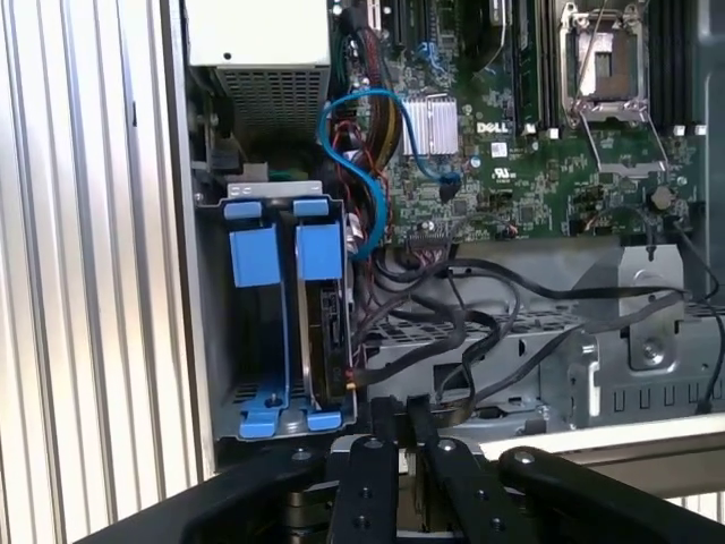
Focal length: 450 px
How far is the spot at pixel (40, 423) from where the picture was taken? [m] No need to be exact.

0.33

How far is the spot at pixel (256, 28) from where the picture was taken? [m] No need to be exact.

0.20

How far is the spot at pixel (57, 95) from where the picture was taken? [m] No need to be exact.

0.33

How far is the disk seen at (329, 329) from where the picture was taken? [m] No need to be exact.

0.23

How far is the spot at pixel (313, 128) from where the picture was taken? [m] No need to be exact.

0.31

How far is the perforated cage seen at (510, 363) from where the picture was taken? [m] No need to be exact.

0.30

